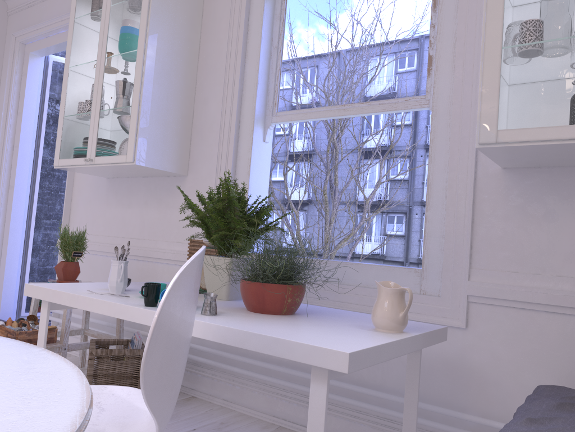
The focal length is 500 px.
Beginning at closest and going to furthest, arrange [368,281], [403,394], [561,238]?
[561,238]
[403,394]
[368,281]

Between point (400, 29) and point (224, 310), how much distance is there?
165 cm

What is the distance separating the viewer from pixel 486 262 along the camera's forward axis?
6.50 ft

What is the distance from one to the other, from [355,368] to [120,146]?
2075 millimetres

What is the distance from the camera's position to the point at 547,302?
1.82m

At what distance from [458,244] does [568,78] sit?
0.77m

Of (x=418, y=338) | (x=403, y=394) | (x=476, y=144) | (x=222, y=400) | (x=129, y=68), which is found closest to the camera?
(x=418, y=338)

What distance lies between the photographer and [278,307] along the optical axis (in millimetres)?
1698

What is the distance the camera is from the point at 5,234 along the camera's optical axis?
4.36 metres

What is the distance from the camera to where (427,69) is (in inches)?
93.0

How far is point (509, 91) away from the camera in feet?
5.30

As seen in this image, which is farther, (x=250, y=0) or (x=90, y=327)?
(x=90, y=327)

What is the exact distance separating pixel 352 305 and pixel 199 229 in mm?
1084

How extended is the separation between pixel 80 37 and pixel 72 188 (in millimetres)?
1135

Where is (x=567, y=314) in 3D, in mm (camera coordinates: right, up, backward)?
(1016, -357, -1803)

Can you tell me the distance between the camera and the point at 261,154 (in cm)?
287

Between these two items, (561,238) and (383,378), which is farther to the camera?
(383,378)

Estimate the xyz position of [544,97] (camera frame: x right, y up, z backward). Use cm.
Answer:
(80, 37, -155)

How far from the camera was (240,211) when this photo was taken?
2079mm

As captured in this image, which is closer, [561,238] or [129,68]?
[561,238]

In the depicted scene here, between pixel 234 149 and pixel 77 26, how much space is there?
1.36 m

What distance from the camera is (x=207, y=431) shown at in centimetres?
224

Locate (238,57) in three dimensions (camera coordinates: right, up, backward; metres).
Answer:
(-0.28, 0.92, -2.88)
